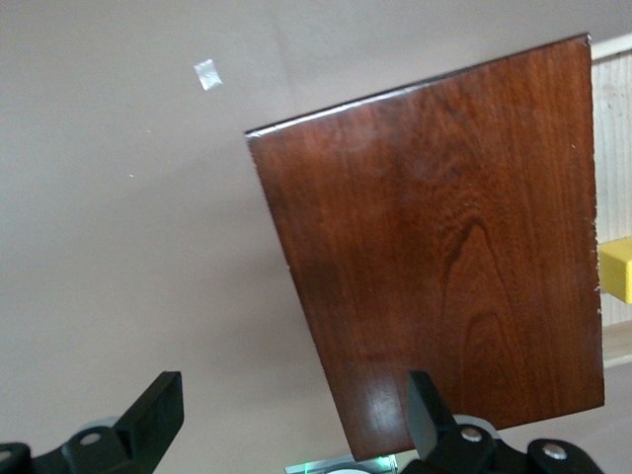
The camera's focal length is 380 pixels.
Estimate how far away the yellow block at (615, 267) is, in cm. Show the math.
Physical span ≈ 5.8 cm
Opposite edges: (615, 241), (615, 295)
Span in pixels = 295 - 241 = 54 px
Distance = focal length · physical span / span in pixels = 380 · 5.8 / 54 = 40.8 cm
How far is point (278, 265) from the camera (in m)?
0.543
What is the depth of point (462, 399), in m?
0.368
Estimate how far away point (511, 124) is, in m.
0.284
